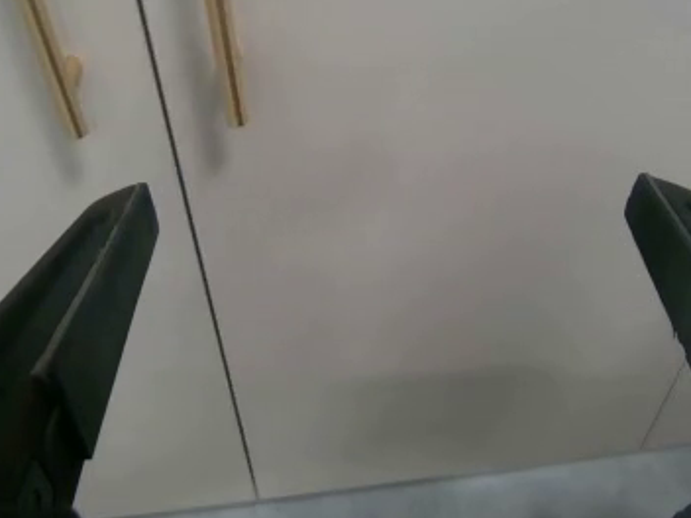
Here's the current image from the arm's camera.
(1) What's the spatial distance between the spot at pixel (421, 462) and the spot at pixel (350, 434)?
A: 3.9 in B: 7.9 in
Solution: A: 3.9 in
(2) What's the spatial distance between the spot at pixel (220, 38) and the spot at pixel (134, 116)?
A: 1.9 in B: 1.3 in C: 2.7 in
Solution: C: 2.7 in
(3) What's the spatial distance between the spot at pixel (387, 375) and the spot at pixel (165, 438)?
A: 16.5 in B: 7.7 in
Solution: B: 7.7 in
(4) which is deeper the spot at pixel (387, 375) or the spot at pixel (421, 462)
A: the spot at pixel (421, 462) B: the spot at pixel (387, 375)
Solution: A: the spot at pixel (421, 462)
